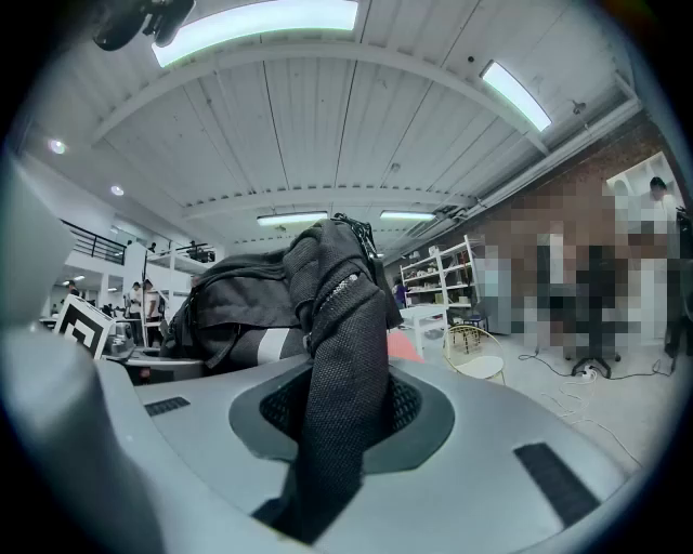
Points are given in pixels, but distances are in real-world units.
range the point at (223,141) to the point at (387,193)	2.53 meters.
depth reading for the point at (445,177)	2.38 meters.
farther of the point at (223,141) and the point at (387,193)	The point at (387,193).
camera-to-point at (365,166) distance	2.10 meters.
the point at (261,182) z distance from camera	2.10 meters.
